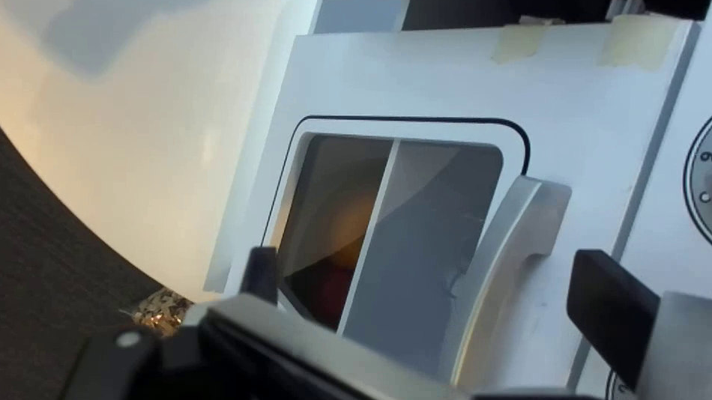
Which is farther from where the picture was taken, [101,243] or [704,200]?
[101,243]

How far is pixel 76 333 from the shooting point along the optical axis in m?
1.175

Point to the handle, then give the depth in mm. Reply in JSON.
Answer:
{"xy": [504, 255], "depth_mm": 206}

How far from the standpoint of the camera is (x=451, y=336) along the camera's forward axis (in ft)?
0.700

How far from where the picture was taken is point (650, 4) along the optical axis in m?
0.217

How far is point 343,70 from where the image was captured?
35.7 cm

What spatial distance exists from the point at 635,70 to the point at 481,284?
9.4 cm

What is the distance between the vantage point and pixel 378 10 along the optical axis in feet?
1.164

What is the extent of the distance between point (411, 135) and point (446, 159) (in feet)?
0.072

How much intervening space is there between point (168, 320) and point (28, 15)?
0.923 m

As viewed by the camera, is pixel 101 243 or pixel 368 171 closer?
pixel 368 171

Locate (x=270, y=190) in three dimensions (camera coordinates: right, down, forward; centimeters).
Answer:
(-6.5, -0.7, 41.0)

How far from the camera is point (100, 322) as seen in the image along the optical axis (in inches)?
47.11

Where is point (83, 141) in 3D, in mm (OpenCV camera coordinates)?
(-213, -46, 416)

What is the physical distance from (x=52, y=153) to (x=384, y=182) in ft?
0.866

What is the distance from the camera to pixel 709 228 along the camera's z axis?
17.3cm

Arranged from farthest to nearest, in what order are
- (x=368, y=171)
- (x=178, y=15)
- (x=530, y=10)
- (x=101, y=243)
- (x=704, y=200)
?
(x=101, y=243), (x=178, y=15), (x=368, y=171), (x=530, y=10), (x=704, y=200)

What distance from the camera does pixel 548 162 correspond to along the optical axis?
22.3 cm
